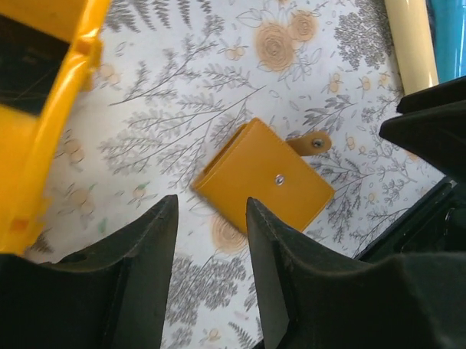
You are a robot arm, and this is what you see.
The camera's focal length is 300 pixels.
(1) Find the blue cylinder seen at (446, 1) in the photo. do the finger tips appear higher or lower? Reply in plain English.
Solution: In the photo, the finger tips appear lower than the blue cylinder seen at (446, 1).
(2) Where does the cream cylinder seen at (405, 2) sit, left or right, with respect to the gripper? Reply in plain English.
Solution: The cream cylinder seen at (405, 2) is positioned to the gripper's right.
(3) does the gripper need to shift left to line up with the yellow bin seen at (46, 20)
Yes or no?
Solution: yes
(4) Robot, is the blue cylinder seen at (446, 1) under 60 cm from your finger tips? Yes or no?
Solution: yes
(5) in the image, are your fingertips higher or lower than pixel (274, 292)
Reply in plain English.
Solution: The fingertips are higher in the image.
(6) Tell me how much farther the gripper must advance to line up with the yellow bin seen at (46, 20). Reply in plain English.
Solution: In the gripper's forward direction, the gap from the tips to the yellow bin seen at (46, 20) measures 10.6 cm.
